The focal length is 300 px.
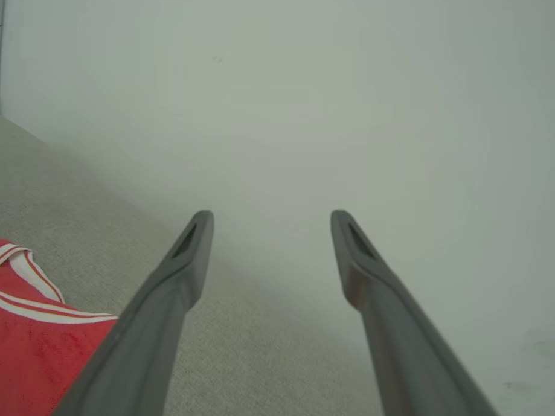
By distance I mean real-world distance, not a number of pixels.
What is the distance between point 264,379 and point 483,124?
45.5 cm

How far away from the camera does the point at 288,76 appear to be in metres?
0.507

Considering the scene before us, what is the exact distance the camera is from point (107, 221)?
40.1 centimetres

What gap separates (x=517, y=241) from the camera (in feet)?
1.489

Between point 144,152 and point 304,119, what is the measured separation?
1.226 feet

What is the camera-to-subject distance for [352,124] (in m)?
0.492

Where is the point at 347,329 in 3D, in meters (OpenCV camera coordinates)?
(0.138, 0.238, 0.585)

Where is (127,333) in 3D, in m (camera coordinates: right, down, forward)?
(-0.033, 0.027, 0.063)

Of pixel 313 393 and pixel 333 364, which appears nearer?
pixel 313 393

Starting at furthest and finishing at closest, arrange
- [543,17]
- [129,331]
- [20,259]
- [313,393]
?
[543,17] → [313,393] → [20,259] → [129,331]

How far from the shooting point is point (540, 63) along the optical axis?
39.1 cm

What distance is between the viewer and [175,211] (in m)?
0.658

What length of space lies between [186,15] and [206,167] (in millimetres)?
291

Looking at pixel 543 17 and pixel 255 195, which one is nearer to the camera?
pixel 543 17

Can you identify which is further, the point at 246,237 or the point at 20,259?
the point at 246,237

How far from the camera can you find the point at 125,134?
65.7 cm

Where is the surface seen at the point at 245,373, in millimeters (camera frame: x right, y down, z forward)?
(-33, 169, 302)

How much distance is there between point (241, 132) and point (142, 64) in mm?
267

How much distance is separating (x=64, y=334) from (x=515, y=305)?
60.8 cm

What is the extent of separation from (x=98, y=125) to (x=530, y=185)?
2.790 ft

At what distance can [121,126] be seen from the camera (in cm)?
65.7

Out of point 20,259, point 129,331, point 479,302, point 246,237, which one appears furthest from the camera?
point 246,237

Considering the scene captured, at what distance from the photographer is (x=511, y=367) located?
499 mm
